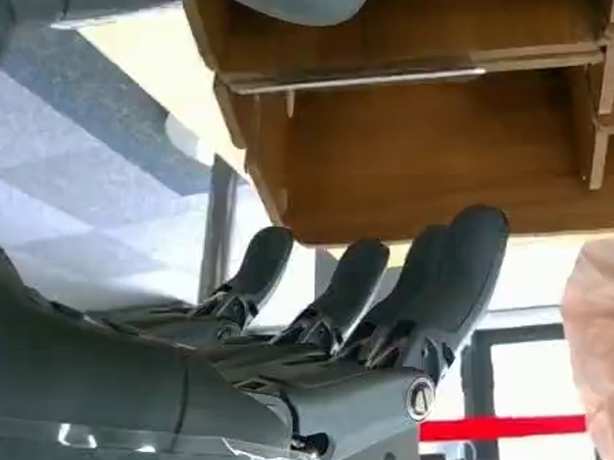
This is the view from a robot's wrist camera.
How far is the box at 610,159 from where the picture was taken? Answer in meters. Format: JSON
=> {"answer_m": 0.17}
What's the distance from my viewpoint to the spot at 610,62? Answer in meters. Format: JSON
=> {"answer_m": 0.14}
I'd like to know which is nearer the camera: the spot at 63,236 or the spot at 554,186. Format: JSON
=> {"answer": "spot at 554,186"}
